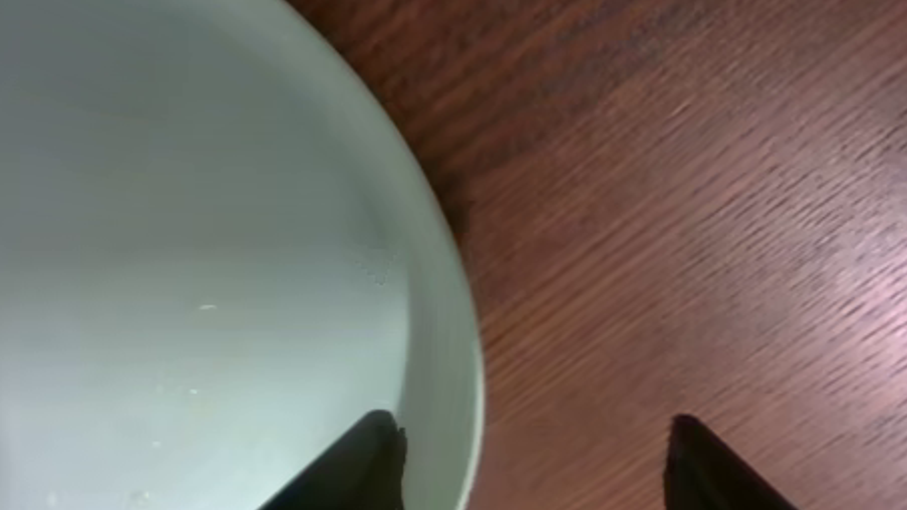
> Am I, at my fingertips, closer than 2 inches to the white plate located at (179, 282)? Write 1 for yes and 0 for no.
0
